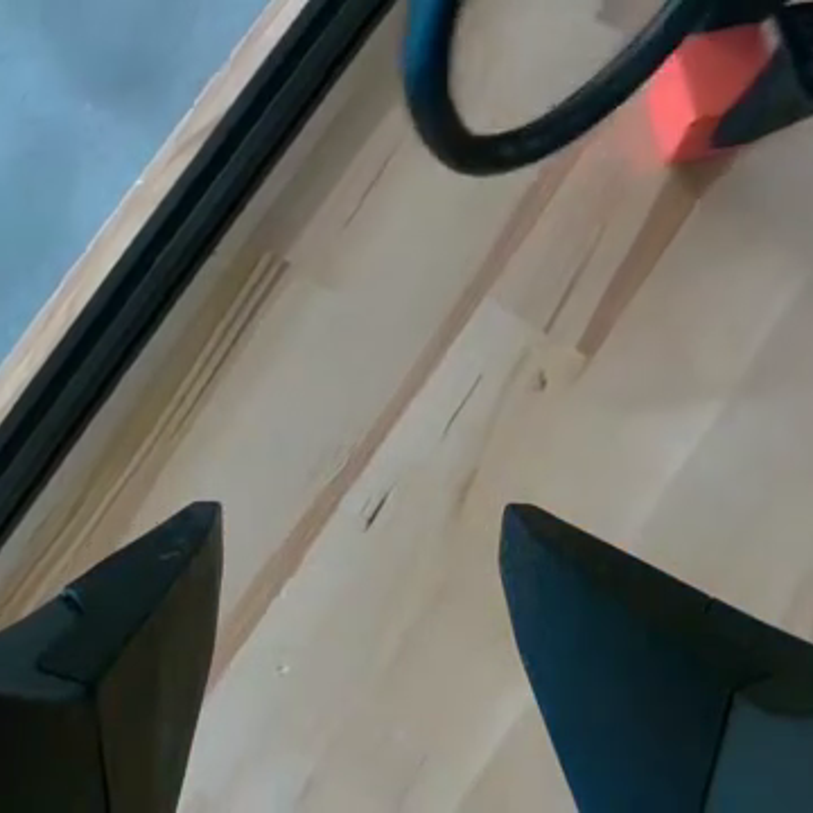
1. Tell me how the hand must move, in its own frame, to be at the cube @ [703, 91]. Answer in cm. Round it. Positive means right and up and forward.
12, 7, 16
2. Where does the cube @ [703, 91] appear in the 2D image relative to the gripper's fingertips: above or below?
Above.
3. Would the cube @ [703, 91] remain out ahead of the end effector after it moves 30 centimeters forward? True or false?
False.
